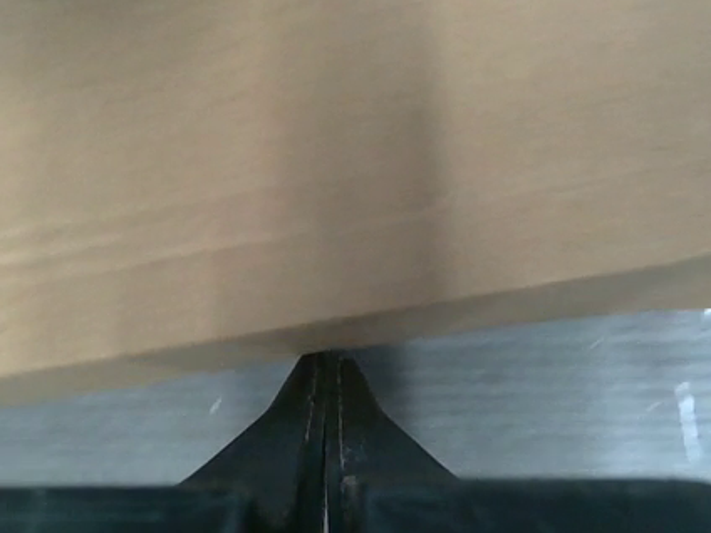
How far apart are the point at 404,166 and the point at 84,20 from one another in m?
0.052

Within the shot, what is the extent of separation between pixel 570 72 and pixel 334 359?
7.6 cm

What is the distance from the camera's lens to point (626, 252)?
8.9 cm

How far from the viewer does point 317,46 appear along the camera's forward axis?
93 millimetres

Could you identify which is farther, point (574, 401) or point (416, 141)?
point (574, 401)

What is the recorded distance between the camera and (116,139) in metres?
0.098

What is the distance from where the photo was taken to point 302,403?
0.110m

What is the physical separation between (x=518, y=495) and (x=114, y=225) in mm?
79

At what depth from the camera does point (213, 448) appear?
153 millimetres

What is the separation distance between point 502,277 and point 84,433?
11.6cm

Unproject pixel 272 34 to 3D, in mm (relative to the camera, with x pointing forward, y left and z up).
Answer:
(94, 12, 33)

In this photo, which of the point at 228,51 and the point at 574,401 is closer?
the point at 228,51

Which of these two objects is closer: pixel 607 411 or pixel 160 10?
pixel 160 10

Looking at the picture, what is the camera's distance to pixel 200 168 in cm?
9.6

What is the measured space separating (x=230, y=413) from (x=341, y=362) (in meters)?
0.035

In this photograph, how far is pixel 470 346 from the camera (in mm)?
148

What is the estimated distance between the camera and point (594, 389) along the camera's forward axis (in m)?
0.144

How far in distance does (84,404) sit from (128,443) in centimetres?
1.5

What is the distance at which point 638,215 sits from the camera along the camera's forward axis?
0.290 feet

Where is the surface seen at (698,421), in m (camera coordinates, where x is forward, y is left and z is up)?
(0.142, -0.074, -0.033)

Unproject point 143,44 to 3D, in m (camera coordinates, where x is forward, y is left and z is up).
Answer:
(0.097, 0.031, 0.033)
